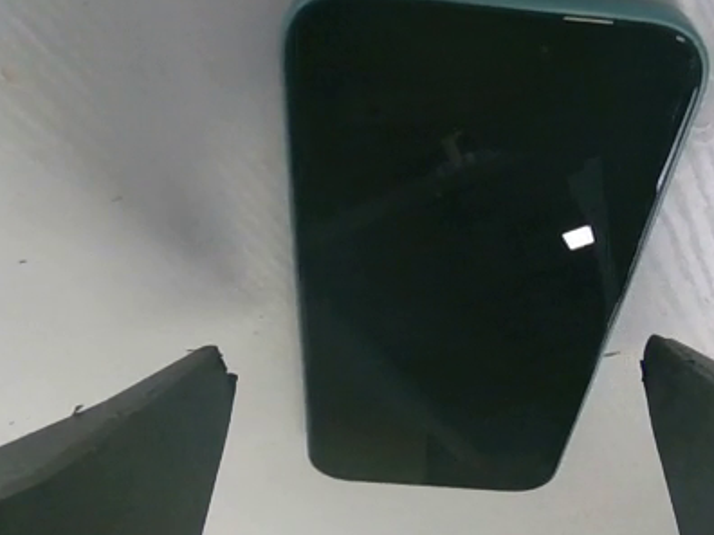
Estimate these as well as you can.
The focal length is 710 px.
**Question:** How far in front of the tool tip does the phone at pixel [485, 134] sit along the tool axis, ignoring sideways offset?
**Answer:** 0.02 meters

